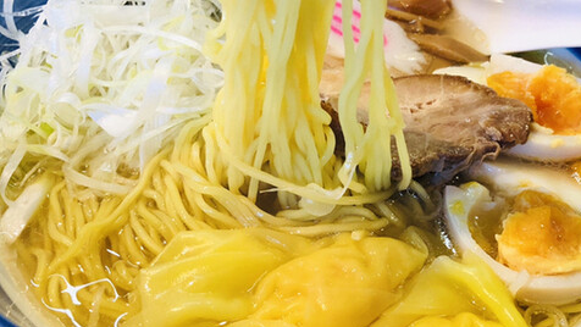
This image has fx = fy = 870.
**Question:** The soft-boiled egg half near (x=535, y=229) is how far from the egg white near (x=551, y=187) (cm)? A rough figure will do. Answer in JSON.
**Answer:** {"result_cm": 2}

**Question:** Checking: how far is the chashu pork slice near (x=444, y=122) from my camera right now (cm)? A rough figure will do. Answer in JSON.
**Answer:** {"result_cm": 25}

